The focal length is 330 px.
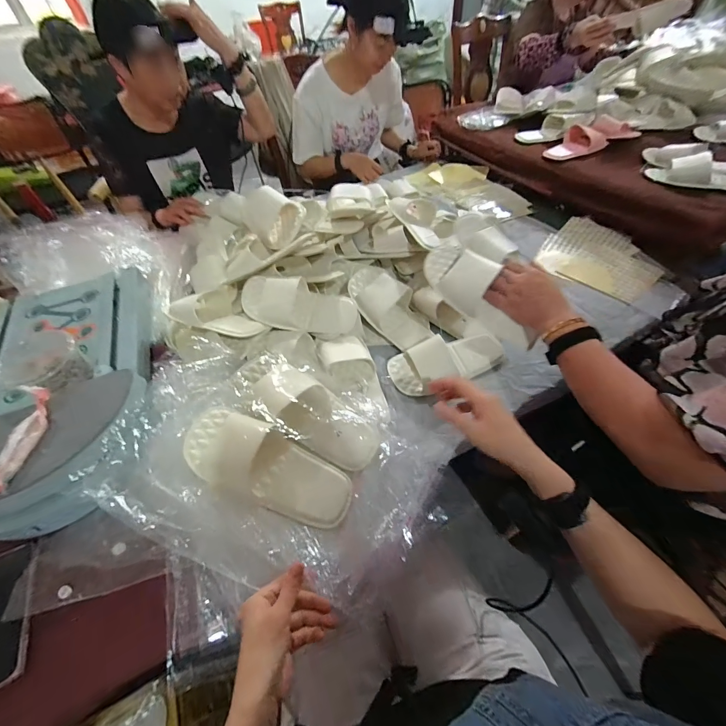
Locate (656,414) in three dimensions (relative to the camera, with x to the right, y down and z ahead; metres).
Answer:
(0.328, 0.057, 0.372)

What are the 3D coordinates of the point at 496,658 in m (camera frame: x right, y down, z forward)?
(0.187, 0.415, 0.475)

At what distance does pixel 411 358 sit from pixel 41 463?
0.578 m

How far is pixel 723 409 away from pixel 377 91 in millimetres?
1182

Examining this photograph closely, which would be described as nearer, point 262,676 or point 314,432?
point 262,676

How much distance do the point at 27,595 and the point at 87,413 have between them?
0.794 feet

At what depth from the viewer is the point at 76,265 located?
767 millimetres

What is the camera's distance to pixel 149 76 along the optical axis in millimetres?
805

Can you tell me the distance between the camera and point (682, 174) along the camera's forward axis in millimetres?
750

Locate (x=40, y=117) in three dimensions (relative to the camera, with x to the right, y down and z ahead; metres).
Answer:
(-1.806, -1.375, 1.825)

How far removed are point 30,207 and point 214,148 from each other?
109.4 centimetres

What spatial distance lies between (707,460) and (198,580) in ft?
2.003

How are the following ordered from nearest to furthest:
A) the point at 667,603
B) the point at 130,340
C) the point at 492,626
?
1. the point at 667,603
2. the point at 492,626
3. the point at 130,340

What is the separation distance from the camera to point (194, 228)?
0.886m

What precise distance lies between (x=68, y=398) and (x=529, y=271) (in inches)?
29.17

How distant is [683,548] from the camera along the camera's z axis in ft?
1.968

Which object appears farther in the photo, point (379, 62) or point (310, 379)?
point (379, 62)

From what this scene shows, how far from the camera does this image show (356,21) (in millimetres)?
858

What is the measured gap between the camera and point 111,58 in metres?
0.795

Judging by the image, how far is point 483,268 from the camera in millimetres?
515

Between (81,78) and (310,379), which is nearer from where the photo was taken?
(310,379)

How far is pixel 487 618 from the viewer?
1.670 feet

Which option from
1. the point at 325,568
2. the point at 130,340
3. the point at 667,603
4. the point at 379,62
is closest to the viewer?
the point at 667,603
